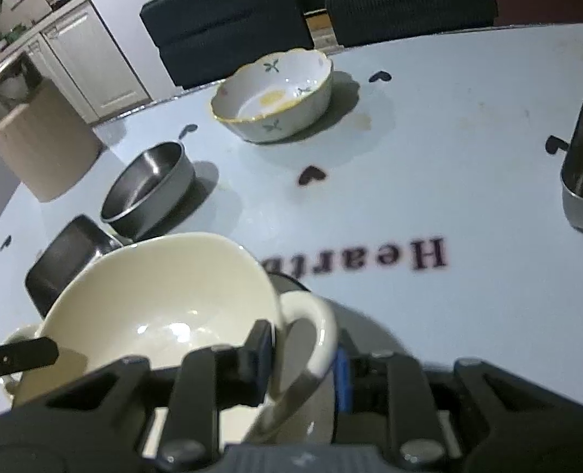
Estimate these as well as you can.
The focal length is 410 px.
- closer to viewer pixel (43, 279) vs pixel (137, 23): Pixel (43, 279).
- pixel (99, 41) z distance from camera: 211.7 cm.
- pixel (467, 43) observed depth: 41.7 cm.
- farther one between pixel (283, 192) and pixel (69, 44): Pixel (69, 44).
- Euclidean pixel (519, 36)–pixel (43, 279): 60.6 cm.
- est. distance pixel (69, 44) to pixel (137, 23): 60.1 cm.
